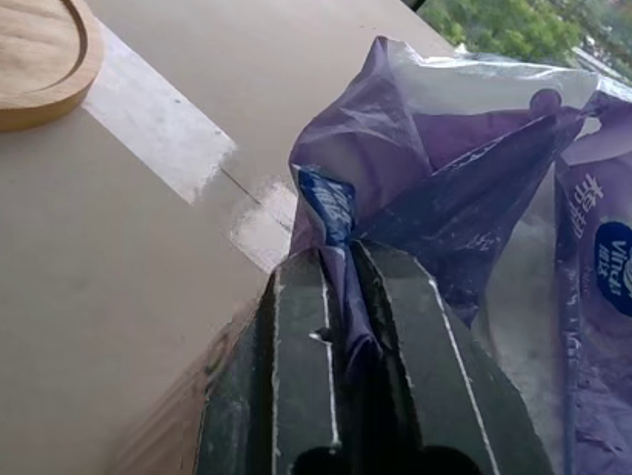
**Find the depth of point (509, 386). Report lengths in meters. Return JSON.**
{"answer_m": 0.068}

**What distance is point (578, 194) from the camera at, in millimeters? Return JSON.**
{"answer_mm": 145}

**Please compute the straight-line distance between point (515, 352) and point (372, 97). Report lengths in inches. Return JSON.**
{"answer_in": 2.3}

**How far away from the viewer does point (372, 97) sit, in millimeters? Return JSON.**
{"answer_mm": 118}

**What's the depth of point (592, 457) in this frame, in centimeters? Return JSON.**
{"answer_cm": 12.1}

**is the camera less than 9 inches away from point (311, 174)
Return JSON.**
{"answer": true}

